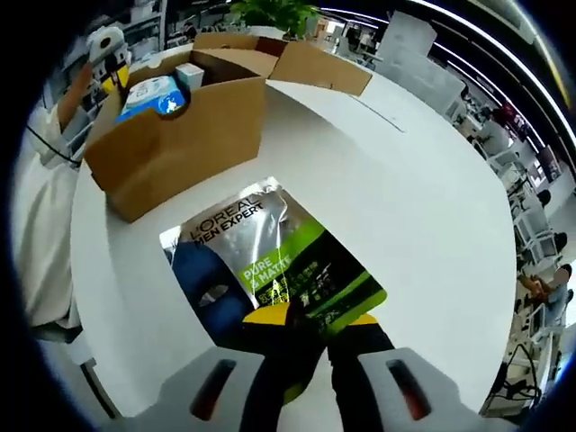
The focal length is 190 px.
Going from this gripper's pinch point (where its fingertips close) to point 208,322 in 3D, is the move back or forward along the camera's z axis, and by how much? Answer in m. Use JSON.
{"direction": "back", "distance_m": 0.027}

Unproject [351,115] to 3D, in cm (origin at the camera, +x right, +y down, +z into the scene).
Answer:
(8.6, -18.6, 29.6)

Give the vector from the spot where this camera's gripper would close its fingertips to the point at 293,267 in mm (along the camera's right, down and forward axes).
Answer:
(-18, -22, 1)

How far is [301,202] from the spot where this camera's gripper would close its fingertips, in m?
0.083

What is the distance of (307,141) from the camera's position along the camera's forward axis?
0.727ft

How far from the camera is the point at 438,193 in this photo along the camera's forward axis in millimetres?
238

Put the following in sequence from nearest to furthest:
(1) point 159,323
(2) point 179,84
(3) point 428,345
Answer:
(1) point 159,323, (3) point 428,345, (2) point 179,84

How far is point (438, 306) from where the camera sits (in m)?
0.142

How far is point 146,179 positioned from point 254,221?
9.9 centimetres

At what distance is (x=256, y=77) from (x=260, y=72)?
0.017 meters

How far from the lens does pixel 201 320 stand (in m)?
0.101

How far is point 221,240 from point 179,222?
1.82 inches

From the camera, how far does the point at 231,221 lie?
141 millimetres

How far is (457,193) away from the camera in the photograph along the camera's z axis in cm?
26.0

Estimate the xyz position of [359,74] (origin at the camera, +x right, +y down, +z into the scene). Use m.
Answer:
(0.065, -0.169, 0.166)

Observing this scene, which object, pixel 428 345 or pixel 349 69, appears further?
pixel 349 69

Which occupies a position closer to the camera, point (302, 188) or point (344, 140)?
point (302, 188)

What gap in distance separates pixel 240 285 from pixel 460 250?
0.264 m

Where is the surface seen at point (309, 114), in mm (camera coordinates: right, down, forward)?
(9, -163, 263)

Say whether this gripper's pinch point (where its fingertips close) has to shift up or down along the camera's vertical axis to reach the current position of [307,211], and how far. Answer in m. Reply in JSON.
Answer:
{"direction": "up", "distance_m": 0.063}

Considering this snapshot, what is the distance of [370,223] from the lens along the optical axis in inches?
6.91

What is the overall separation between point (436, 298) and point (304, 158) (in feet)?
0.685

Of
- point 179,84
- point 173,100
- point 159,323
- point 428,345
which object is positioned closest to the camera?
point 159,323

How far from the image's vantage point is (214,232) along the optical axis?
0.133m

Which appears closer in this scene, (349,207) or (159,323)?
(159,323)

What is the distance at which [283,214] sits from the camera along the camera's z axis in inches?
6.02

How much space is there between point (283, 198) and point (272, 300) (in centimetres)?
8.6
